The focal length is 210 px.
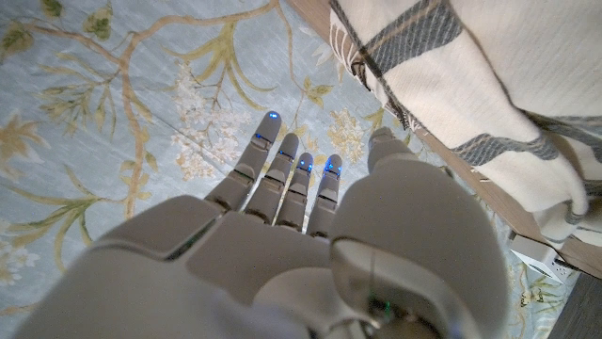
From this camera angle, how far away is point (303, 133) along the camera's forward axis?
36.5 centimetres

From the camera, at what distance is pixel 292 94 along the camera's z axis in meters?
0.350

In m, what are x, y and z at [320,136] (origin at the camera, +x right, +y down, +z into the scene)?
(0.028, -0.067, 0.375)

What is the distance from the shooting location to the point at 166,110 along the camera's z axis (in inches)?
11.84

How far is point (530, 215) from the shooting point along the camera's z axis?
0.445m

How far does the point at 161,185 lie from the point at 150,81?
0.136 metres

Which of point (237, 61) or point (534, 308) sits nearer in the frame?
point (237, 61)

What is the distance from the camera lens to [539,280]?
650 millimetres

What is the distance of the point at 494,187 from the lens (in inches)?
17.12

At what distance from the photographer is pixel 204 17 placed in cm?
29.8

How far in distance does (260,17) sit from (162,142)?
0.746 ft

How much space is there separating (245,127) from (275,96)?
0.067m

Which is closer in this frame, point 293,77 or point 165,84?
point 165,84

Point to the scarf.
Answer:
[489, 86]

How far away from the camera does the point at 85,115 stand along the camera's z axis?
276 millimetres

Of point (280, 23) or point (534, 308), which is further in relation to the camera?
point (534, 308)

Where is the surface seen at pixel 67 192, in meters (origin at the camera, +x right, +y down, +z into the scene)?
(-0.321, 0.020, 0.282)

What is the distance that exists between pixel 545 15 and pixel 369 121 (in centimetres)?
27.5
